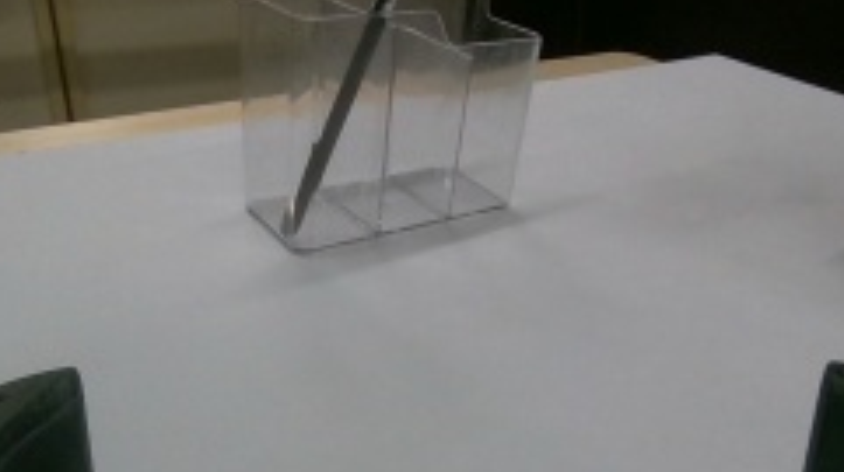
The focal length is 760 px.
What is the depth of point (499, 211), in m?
0.390
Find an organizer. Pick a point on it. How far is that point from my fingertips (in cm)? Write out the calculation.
Where the fingertips would meet: pixel (437, 396), depth ≈ 11.4 cm
Organizer: pixel (418, 169), depth ≈ 34.5 cm
Ahead = object depth - fingertip depth = 34.5 - 11.4 = 23.1 cm
Right of the fingertips ≈ 1.1 cm
Down from the fingertips ≈ -8.8 cm
Total distance = √(ahead² + right² + down²) = √(23.1² + 1.1² + (-8.8)²) = 24.7 cm
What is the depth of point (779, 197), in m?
0.431
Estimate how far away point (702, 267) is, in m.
0.355
